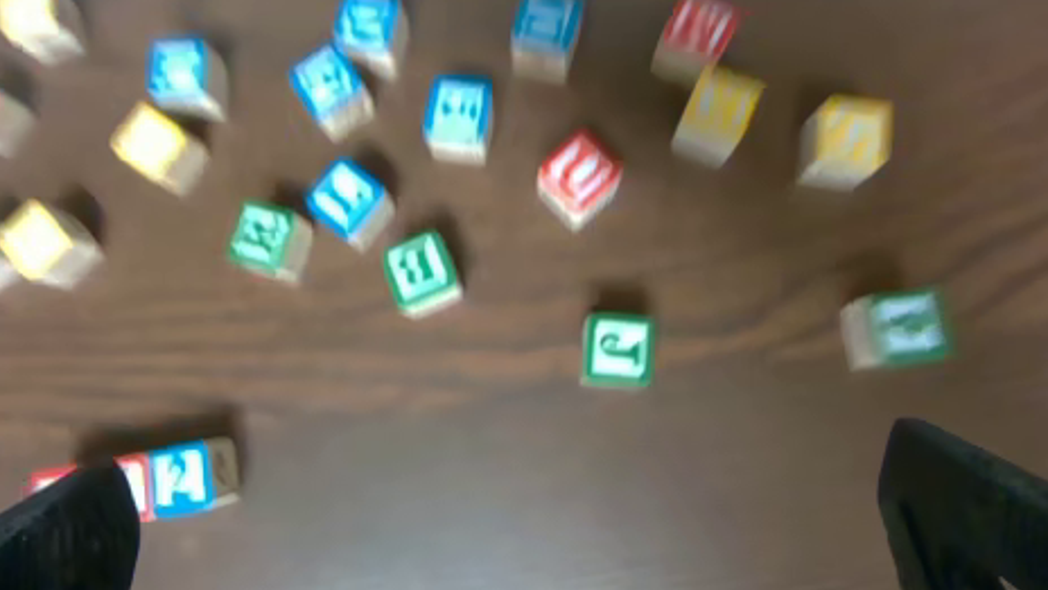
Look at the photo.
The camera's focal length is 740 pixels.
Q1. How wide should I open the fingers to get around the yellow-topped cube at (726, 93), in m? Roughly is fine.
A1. About 0.03 m, judging by the image.

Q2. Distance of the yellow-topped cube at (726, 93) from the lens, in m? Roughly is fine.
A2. It's roughly 0.36 m from the lens.

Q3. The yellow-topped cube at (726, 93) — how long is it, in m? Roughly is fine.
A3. Looks like 0.05 m.

